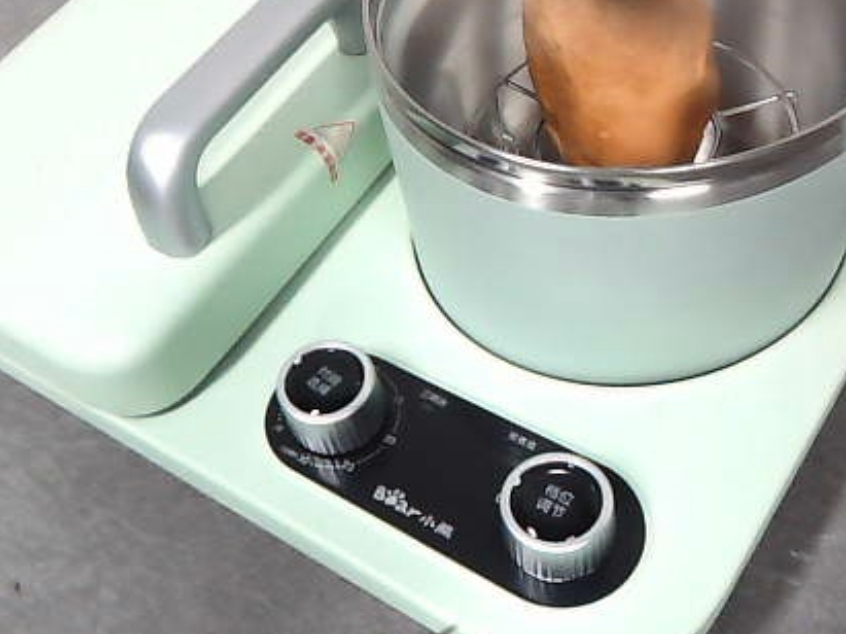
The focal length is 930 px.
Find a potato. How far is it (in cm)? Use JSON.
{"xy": [620, 79], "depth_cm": 26.7}
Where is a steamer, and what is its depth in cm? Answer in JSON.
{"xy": [641, 245], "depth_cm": 24.5}
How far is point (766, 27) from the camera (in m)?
0.30
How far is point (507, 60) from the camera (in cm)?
32.2
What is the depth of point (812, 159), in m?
0.23
